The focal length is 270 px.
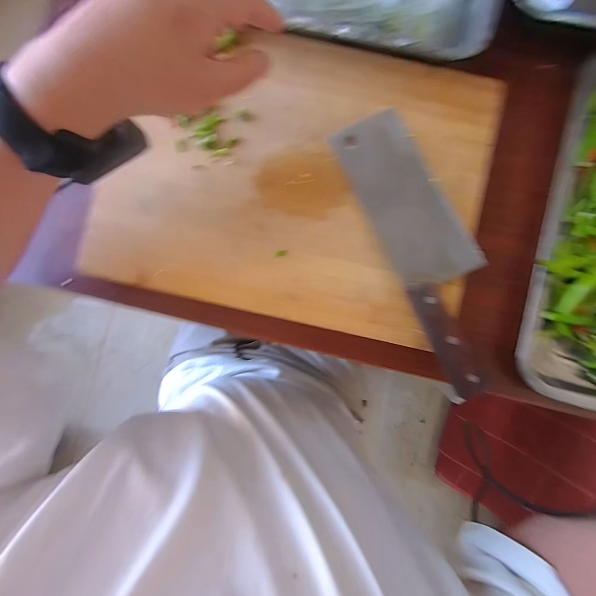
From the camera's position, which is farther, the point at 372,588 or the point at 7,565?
the point at 372,588

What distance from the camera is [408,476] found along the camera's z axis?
1.058 metres

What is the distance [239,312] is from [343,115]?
24.6 centimetres

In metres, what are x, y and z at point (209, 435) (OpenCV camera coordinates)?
(-0.083, 0.129, 0.254)

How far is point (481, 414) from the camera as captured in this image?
984 millimetres

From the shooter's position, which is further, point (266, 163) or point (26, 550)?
point (266, 163)

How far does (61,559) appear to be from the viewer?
14.1 cm

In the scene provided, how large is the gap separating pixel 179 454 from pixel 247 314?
137 mm

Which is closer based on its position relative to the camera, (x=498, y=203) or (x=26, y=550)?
(x=26, y=550)

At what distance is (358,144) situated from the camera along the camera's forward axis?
285 mm

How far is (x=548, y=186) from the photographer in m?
0.289

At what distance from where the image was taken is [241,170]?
0.948ft

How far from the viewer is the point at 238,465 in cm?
23.2

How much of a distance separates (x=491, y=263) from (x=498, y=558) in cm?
29.8

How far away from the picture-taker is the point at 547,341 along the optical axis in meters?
0.292

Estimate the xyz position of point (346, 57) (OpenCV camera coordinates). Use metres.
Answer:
(0.054, -0.266, 0.299)

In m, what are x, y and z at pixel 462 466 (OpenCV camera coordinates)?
(0.605, 0.622, 0.994)

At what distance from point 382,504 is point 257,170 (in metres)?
0.360

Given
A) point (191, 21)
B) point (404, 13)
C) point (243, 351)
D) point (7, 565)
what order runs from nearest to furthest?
1. point (7, 565)
2. point (191, 21)
3. point (404, 13)
4. point (243, 351)

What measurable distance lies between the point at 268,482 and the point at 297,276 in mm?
187

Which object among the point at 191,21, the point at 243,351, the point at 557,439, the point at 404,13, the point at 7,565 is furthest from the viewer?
the point at 557,439

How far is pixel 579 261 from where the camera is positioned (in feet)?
0.887

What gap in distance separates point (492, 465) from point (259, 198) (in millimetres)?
1192
